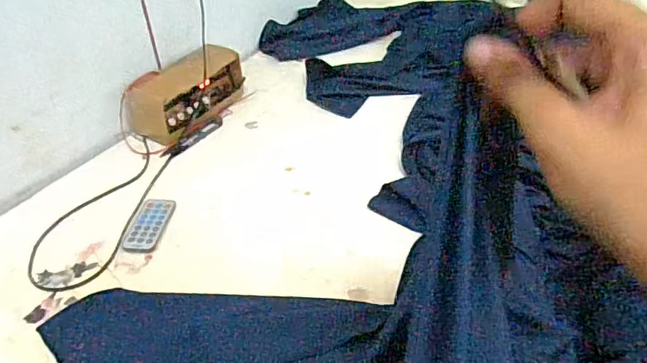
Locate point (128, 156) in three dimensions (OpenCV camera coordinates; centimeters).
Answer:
(-27.9, -3.6, 70.9)

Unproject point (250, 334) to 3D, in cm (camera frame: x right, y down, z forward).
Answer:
(-6.6, 13.8, 44.5)

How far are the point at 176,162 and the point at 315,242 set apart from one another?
253 mm

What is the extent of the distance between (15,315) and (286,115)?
1.480 ft

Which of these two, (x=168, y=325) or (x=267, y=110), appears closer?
(x=168, y=325)

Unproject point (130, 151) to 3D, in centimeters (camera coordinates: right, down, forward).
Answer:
(-27.9, -4.4, 71.6)

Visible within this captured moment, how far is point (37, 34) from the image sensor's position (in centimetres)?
60.5

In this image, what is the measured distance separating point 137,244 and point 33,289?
112 mm

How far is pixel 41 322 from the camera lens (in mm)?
503

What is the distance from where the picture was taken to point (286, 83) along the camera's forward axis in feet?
2.796

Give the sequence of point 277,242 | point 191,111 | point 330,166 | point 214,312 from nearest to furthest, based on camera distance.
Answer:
1. point 214,312
2. point 277,242
3. point 330,166
4. point 191,111

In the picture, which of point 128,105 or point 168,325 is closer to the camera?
point 168,325

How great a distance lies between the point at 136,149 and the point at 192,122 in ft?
0.295

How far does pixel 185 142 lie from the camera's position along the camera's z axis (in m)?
0.730

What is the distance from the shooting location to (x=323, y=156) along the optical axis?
70.0 centimetres

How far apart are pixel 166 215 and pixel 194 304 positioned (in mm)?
182

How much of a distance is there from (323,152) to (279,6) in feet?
1.400

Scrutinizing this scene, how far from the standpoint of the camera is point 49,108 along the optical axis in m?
0.646

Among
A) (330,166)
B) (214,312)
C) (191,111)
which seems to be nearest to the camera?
(214,312)

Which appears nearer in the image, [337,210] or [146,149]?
[337,210]

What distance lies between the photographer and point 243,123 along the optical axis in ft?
2.537

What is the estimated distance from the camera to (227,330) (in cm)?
44.9

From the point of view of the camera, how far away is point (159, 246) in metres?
0.578
